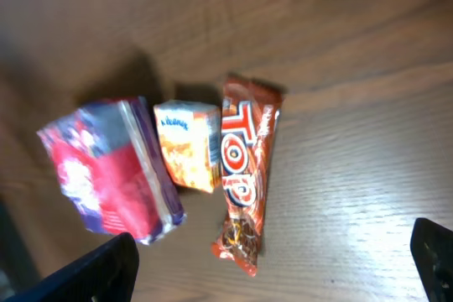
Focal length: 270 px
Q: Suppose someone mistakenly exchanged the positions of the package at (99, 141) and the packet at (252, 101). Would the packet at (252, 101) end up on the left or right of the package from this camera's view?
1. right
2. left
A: 2.
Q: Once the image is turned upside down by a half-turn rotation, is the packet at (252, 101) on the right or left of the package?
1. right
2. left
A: 2.
